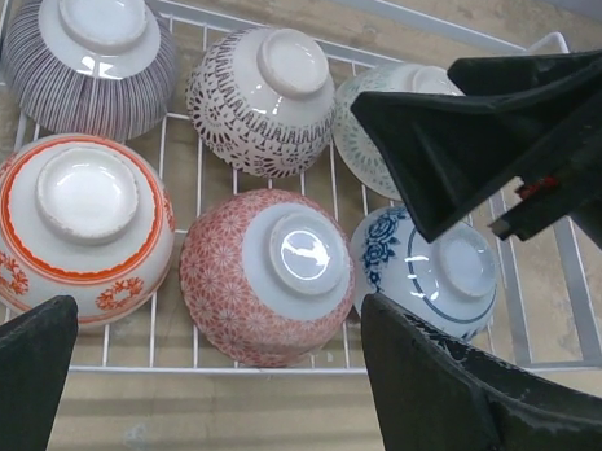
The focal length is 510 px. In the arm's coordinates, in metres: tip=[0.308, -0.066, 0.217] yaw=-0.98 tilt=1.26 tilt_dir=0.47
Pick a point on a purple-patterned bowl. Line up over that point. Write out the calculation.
Purple-patterned bowl: at (88, 55)
Where the gripper would land: (113, 374)
Gap right in the image ≈ -0.046 m
Gap up in the image ≈ 0.162 m
Image right, in the arm's axes = (cos(yaw), sin(yaw)) = (cos(-0.98), sin(-0.98)) = (0.557, -0.830)
Image up, in the arm's axes = (-sin(yaw), cos(yaw)) = (0.830, 0.557)
Move = gap right · image right + gap up · image up = -0.046 · (0.557, -0.830) + 0.162 · (0.830, 0.557) = (0.109, 0.128) m
Target = tip + move = (0.308, -0.066) + (0.109, 0.128) = (0.417, 0.062) m
Distance to move = √(0.109² + 0.128²) = 0.168 m
Lined up before moving (within 0.02 m)? 0.168 ≥ 0.02, so no
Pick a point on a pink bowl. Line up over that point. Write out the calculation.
Pink bowl: at (267, 268)
Where the gripper would land: (113, 374)
Gap right in the image ≈ 0.063 m
Gap up in the image ≈ 0.049 m
Image right, in the arm's axes = (cos(yaw), sin(yaw)) = (cos(-0.98), sin(-0.98)) = (0.557, -0.830)
Image up, in the arm's axes = (-sin(yaw), cos(yaw)) = (0.830, 0.557)
Move = gap right · image right + gap up · image up = 0.063 · (0.557, -0.830) + 0.049 · (0.830, 0.557) = (0.076, -0.025) m
Target = tip + move = (0.308, -0.066) + (0.076, -0.025) = (0.384, -0.091) m
Distance to move = √(0.076² + (-0.025)²) = 0.080 m
Lined up before moving (within 0.02 m)? 0.080 ≥ 0.02, so no
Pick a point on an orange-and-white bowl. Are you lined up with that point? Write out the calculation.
Orange-and-white bowl: at (74, 215)
Where the gripper would land: (113, 374)
Gap right in the image ≈ -0.040 m
Gap up in the image ≈ 0.062 m
Image right, in the arm's axes = (cos(yaw), sin(yaw)) = (cos(-0.98), sin(-0.98)) = (0.557, -0.830)
Image up, in the arm's axes = (-sin(yaw), cos(yaw)) = (0.830, 0.557)
Move = gap right · image right + gap up · image up = -0.040 · (0.557, -0.830) + 0.062 · (0.830, 0.557) = (0.029, 0.068) m
Target = tip + move = (0.308, -0.066) + (0.029, 0.068) = (0.337, 0.002) m
Distance to move = √(0.029² + 0.068²) = 0.074 m
Lined up (within 0.02 m)? 0.074 ≥ 0.02, so no
